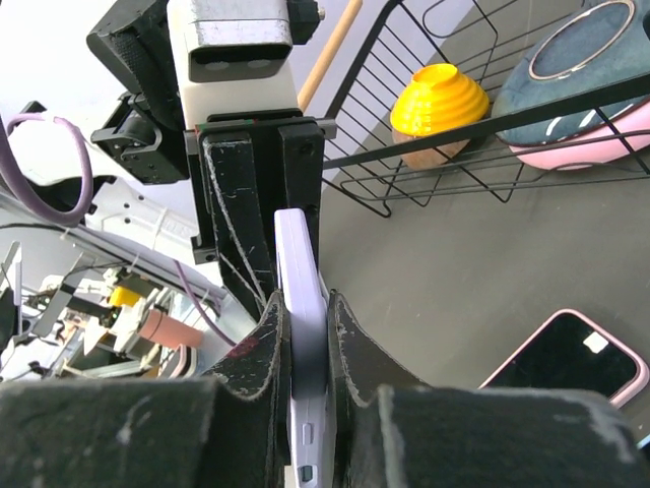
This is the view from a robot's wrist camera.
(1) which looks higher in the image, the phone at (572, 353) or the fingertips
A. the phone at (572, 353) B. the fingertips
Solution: B.
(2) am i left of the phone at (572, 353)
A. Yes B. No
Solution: A.
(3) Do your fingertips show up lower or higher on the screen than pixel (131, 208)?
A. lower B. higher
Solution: A.
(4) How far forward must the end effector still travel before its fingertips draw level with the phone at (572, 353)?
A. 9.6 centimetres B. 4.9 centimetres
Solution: B.
